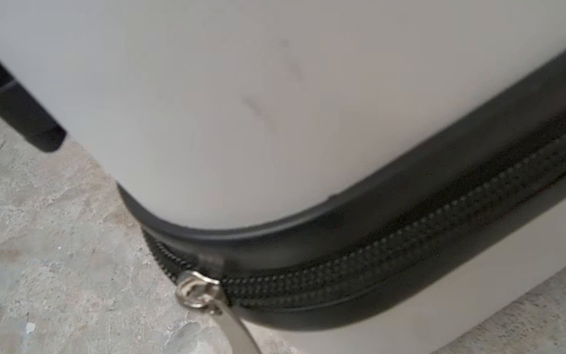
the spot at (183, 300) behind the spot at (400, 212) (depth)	2.1 cm
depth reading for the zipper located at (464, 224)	9.0 cm
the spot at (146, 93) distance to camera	6.7 cm
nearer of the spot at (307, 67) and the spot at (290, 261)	The spot at (307, 67)
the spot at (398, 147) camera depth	7.9 cm
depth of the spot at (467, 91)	7.5 cm
